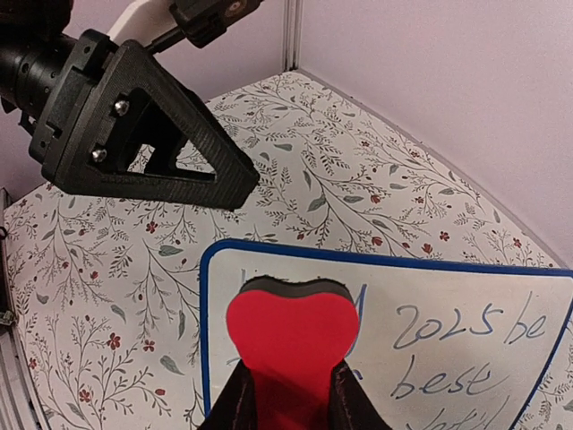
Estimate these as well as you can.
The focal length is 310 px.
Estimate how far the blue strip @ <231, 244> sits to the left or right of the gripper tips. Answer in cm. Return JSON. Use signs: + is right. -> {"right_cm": -3.5}
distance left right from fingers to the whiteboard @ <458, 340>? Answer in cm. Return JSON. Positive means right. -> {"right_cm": 12.1}
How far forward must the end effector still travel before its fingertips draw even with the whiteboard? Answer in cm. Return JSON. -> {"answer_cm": 6.3}
